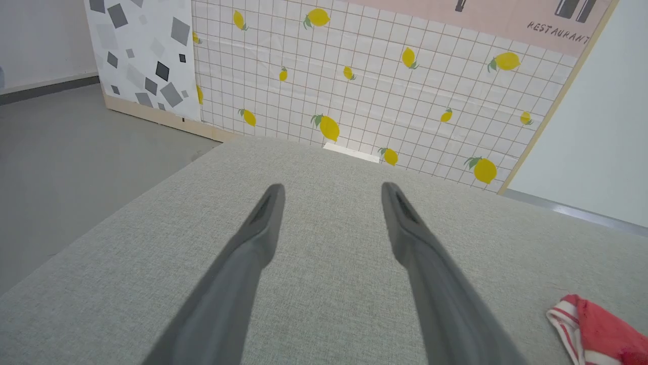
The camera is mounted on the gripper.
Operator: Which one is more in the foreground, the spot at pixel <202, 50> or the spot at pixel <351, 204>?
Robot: The spot at pixel <351, 204>, it seems.
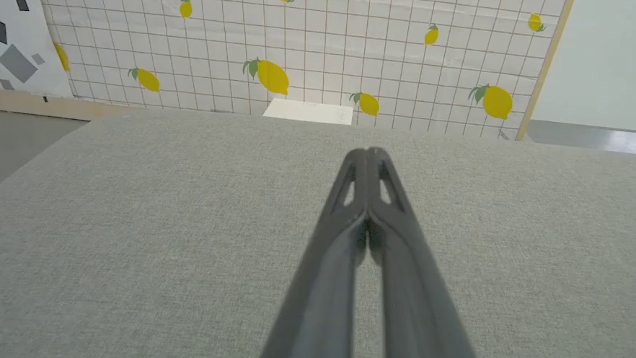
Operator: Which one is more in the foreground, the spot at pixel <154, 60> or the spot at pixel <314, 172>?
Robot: The spot at pixel <314, 172>, it seems.
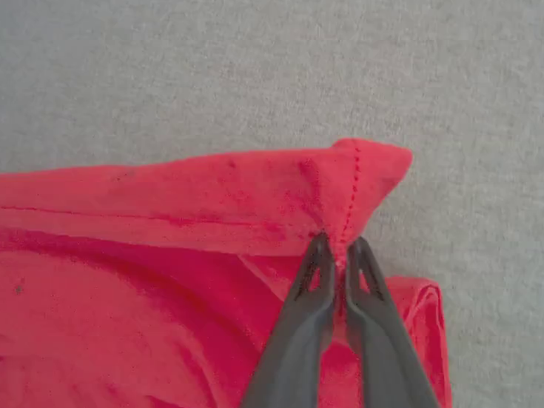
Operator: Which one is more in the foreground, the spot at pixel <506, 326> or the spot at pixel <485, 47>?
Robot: The spot at pixel <506, 326>, it seems.
